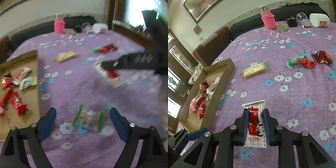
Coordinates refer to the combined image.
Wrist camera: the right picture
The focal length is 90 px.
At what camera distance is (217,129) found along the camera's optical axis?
0.615 ft

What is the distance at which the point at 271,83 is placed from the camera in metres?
0.207

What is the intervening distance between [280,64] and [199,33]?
107.75 inches

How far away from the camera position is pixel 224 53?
1.704ft

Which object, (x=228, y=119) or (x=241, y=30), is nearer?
(x=228, y=119)

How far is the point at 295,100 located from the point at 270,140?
118mm

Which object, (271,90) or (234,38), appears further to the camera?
(234,38)

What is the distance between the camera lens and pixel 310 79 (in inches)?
6.30

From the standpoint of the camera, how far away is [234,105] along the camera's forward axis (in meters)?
0.217

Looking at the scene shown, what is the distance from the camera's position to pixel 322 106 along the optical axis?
115 mm

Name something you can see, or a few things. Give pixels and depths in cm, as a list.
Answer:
- purple tablecloth (311,83): 15.4 cm
- cardboard tray (228,65): 31.1 cm
- flowered tablecloth (311,90): 14.5 cm
- red-and-white snack packet (255,124): 10.8 cm

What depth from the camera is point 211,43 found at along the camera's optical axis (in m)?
1.294

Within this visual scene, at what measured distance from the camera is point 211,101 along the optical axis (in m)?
0.221

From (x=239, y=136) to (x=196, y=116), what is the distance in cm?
28.9

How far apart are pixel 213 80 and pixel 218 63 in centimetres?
8.2

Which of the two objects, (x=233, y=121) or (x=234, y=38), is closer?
(x=233, y=121)

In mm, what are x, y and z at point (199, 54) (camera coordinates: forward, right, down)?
(1115, -843, -485)

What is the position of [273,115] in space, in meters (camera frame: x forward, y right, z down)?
(0.154, 0.043, 0.062)
